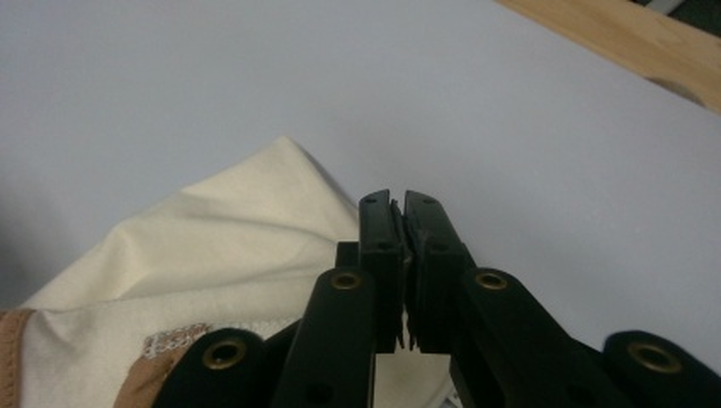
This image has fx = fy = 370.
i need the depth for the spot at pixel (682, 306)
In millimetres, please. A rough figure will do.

146 millimetres

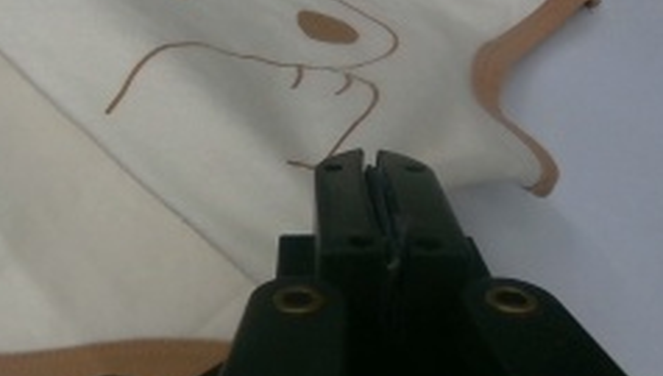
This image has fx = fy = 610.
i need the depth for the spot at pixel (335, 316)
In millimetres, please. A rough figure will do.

70 millimetres

